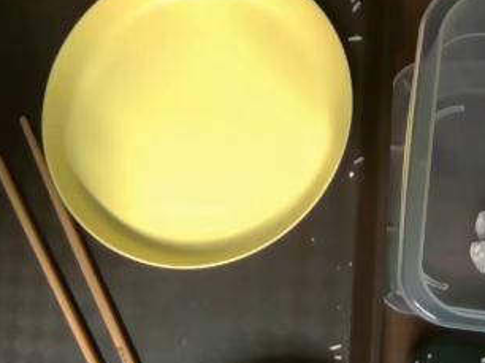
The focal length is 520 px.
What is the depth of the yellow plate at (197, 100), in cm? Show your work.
Actual span: about 18.5 cm
Opposite edges: (43, 118), (349, 118)
Span in pixels = 349 - 43 = 306 px
Distance from the camera = focal length * actual span / span in pixels = 520 * 18.5 / 306 = 31.4 cm
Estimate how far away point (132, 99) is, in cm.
32.9
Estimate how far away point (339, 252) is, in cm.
29.4
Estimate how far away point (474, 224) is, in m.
0.274
